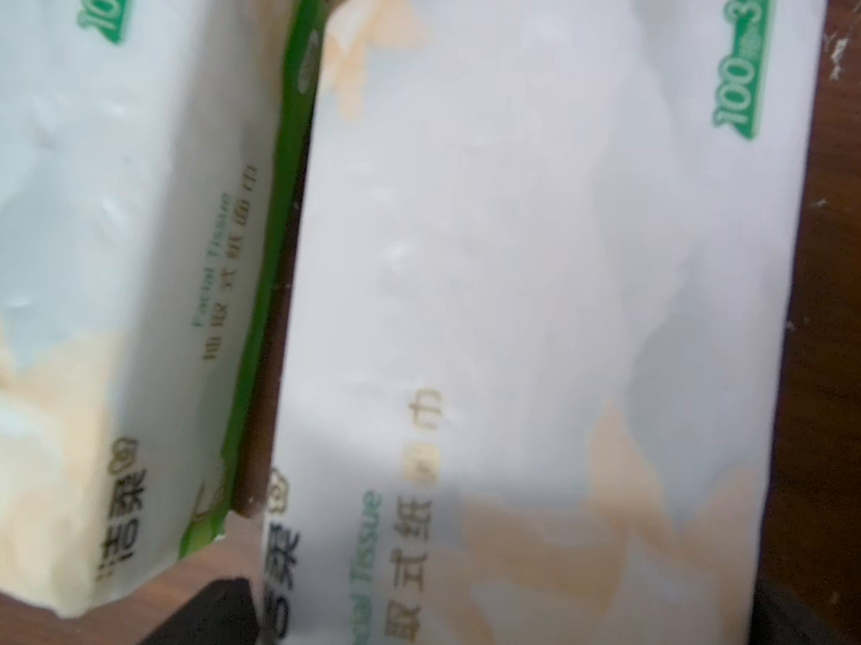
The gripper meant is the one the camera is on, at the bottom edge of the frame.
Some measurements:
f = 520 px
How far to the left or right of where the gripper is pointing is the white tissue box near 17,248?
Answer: left by 0.088 metres
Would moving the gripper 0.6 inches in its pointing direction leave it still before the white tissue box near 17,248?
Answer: yep
